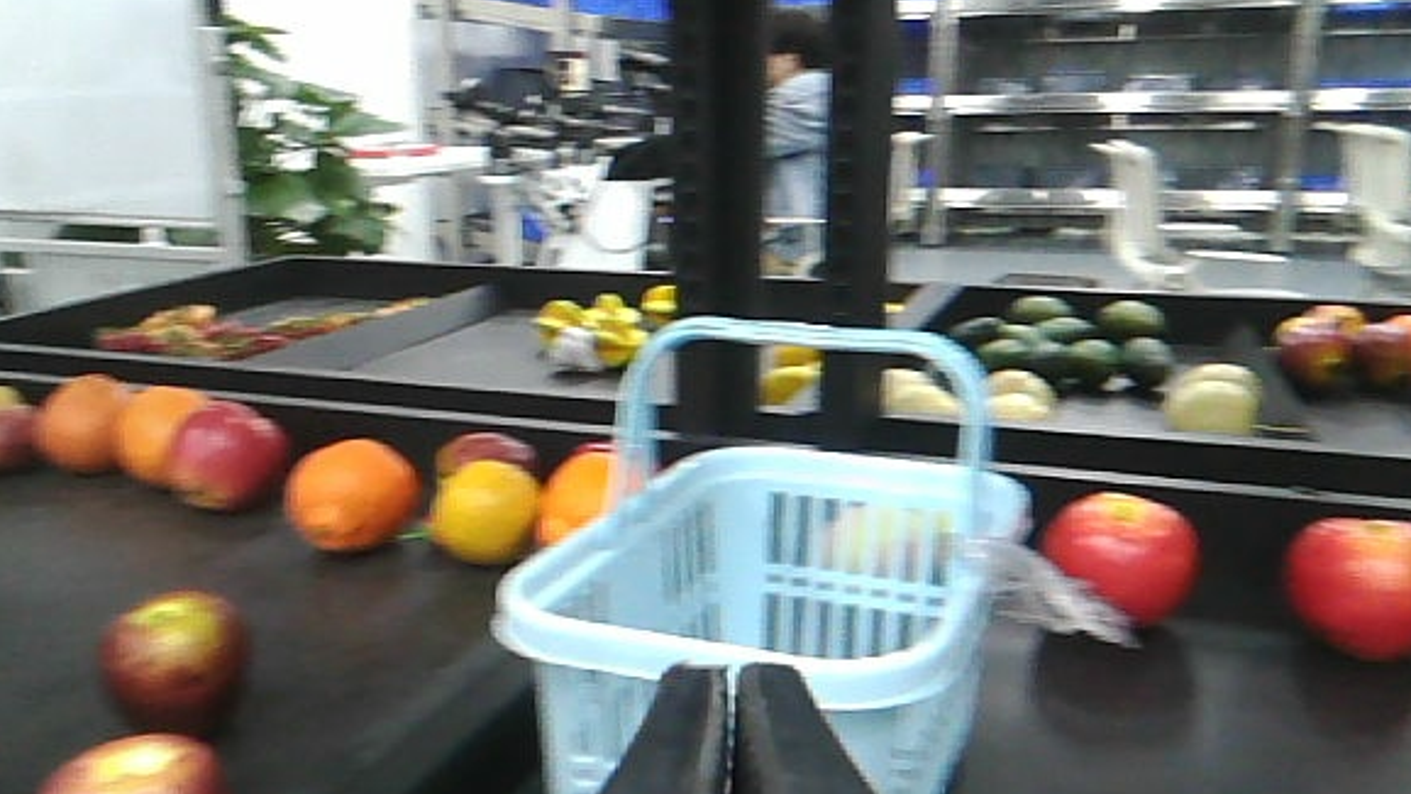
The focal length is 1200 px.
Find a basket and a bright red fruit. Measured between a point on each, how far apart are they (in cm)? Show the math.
Basket: at (828, 563), depth ≈ 71.0 cm
Bright red fruit: at (1373, 585), depth ≈ 74.3 cm
Gap across the image ≈ 33.6 cm
Depth gap = 74.3 - 71.0 = 3.3 cm
Distance = sqrt(gap across the image^2 + depth gap^2) = sqrt(33.6^2 + 3.3^2) = 33.8 cm
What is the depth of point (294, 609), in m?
0.871
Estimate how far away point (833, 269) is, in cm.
97.1
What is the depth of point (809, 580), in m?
0.713
